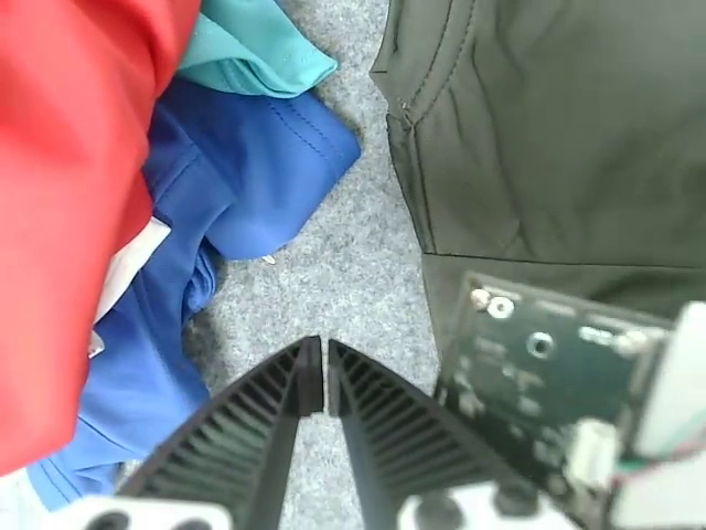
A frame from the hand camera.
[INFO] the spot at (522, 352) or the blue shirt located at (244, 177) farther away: blue shirt located at (244, 177)
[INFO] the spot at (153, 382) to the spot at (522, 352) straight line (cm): 15.1
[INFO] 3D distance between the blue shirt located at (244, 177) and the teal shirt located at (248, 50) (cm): 4.4
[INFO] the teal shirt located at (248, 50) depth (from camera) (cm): 16.9
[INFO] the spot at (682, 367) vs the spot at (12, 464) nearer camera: spot at (682, 367)
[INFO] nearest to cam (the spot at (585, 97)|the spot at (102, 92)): spot at (102, 92)
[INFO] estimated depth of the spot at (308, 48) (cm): 19.9
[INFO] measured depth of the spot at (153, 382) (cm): 19.5
